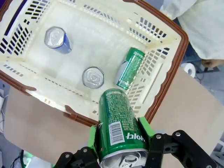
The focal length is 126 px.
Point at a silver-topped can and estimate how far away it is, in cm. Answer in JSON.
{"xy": [93, 77], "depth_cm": 28.9}
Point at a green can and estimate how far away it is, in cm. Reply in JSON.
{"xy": [130, 68], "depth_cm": 37.5}
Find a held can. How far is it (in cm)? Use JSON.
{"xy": [117, 122], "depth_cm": 12.0}
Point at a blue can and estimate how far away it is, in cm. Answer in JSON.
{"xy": [57, 39], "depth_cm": 24.5}
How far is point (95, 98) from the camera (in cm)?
40.7
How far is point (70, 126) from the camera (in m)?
0.43
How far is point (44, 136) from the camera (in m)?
0.42
